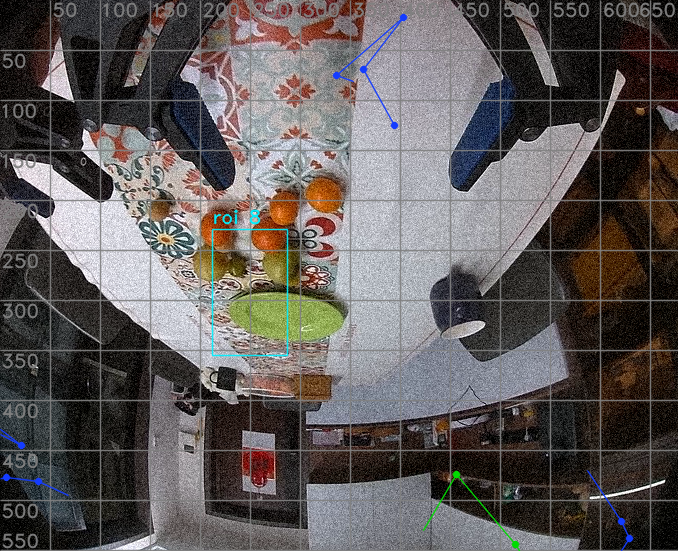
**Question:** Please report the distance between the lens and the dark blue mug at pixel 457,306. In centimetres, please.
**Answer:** 34.3

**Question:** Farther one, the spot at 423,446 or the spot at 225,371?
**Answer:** spot at 423,446

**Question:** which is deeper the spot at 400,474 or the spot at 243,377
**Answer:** spot at 400,474

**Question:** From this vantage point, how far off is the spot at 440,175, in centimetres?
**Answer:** 24.2

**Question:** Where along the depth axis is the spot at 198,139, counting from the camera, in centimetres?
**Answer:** 7.5

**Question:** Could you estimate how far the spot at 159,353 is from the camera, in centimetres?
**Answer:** 74.0

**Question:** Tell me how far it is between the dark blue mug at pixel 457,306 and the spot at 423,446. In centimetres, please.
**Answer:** 232.4

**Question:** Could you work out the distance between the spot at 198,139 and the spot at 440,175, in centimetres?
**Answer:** 23.1

